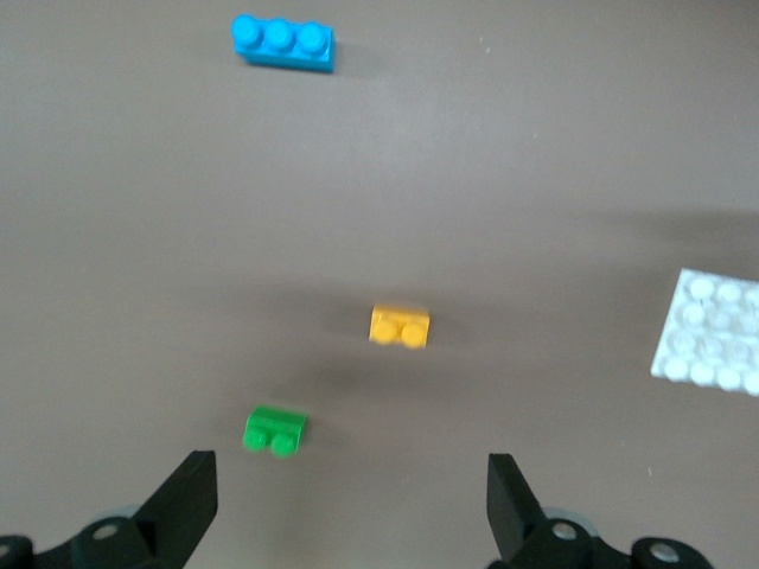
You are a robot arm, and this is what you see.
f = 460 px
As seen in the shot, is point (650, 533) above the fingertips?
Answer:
No.
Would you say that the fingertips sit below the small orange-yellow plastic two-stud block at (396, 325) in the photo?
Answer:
Yes.
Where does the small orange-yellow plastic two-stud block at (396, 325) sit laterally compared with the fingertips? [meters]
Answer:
0.024 meters right.
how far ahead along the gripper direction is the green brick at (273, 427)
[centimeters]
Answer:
35.5 centimeters.
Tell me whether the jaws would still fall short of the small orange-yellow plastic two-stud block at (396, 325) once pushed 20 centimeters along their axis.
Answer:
Yes.
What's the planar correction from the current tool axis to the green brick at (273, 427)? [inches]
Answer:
4.6 inches left / 5.1 inches down.
